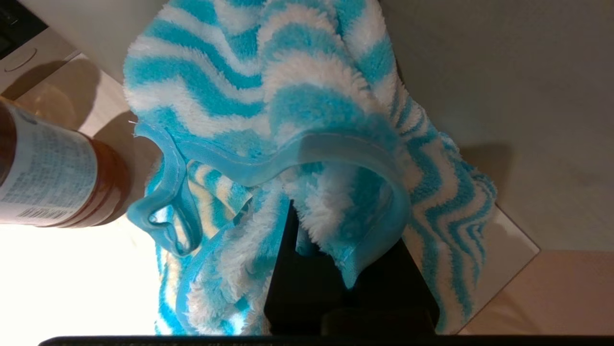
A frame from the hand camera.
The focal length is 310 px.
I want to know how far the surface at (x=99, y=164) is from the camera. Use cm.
21.1
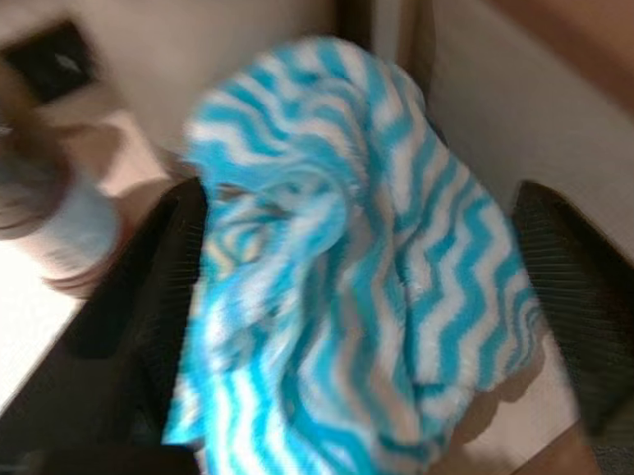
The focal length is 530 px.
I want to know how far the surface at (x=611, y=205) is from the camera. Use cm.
22.2
